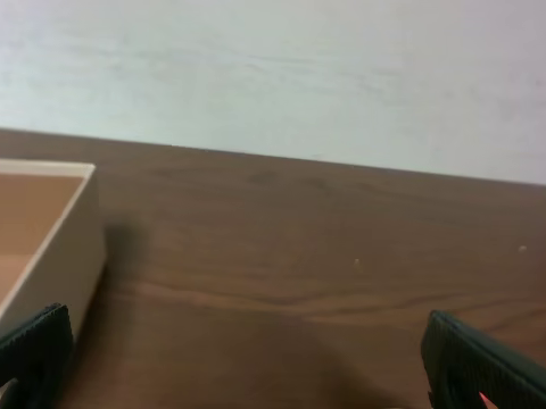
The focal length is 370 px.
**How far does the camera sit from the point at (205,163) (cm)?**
56.0

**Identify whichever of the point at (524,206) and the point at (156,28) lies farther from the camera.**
point at (524,206)

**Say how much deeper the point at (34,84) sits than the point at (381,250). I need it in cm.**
10.6

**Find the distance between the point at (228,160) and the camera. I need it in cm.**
57.4

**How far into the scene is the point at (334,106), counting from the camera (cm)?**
56.6

